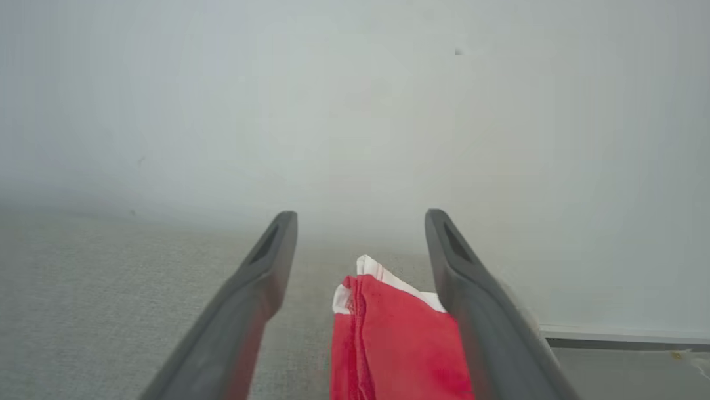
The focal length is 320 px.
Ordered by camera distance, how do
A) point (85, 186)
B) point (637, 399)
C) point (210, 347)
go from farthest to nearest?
point (637, 399) → point (85, 186) → point (210, 347)

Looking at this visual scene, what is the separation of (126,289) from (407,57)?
14.29 inches

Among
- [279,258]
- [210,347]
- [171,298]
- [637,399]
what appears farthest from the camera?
[637,399]

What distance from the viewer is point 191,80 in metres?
0.385

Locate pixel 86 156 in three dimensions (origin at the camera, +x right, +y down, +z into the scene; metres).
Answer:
(-0.354, -0.057, 0.432)

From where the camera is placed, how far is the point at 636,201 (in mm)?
456

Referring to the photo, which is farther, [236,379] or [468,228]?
[468,228]

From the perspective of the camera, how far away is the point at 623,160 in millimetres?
423

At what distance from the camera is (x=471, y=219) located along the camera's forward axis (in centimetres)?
47.9

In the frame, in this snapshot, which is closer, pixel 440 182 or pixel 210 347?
pixel 210 347

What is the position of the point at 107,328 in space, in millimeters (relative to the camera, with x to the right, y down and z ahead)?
(-184, 96, 238)

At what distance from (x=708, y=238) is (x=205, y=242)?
780 millimetres

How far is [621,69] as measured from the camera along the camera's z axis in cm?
36.4

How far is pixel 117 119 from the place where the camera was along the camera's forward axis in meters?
0.409

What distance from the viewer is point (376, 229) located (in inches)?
19.27

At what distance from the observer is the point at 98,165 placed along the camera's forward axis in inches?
17.27

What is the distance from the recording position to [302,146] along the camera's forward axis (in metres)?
0.423

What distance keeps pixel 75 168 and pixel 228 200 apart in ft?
0.668

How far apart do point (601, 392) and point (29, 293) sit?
89.1 centimetres

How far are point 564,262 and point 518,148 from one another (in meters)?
0.249

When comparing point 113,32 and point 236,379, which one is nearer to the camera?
point 236,379

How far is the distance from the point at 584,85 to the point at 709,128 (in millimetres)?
209

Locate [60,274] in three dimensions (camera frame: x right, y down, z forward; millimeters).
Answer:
(-254, 65, 277)
